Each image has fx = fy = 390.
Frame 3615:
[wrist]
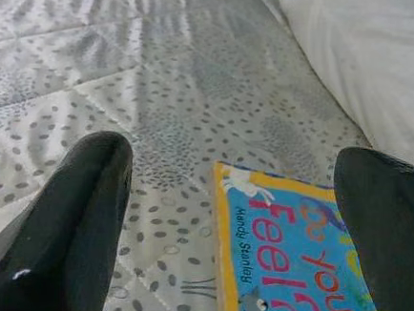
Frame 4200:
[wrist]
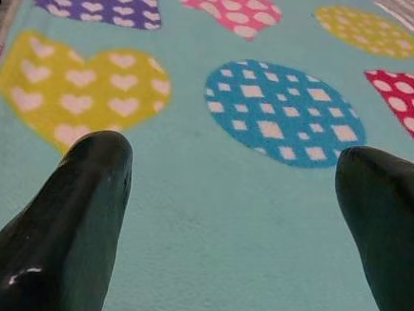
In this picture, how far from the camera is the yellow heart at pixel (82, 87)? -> 10.6 inches.
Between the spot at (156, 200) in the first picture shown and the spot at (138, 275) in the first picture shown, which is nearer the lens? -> The spot at (138, 275) in the first picture shown.
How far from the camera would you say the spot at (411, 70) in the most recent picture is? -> 16.8 inches.
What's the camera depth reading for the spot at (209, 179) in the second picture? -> 9.2 inches.
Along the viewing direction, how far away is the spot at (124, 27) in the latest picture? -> 13.6 inches.
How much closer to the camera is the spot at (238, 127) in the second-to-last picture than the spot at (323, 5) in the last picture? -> 3.5 inches.
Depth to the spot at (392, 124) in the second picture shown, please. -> 13.1 inches.
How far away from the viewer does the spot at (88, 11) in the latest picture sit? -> 13.8 inches.
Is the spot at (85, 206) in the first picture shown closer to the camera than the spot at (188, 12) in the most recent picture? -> Yes.
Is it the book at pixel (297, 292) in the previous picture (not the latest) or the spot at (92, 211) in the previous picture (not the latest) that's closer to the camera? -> The spot at (92, 211) in the previous picture (not the latest).
